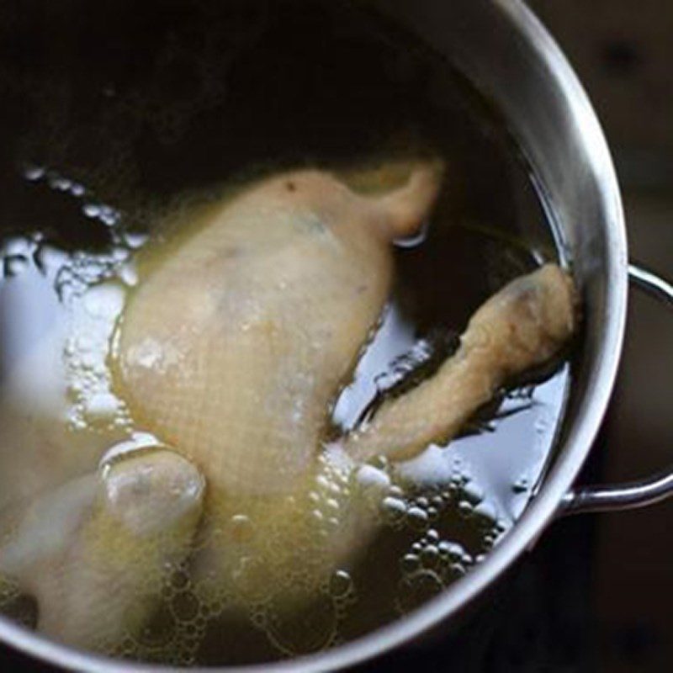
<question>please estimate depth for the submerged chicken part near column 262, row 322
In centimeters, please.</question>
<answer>101.5 cm</answer>
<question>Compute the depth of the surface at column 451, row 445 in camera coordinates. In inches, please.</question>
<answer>39.9 in</answer>
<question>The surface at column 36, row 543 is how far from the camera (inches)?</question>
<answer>38.4 in</answer>
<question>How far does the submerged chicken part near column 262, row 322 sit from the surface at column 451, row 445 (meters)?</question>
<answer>0.086 m</answer>
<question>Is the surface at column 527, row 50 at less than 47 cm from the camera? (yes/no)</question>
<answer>No</answer>
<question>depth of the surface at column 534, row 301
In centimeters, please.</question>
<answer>102.9 cm</answer>
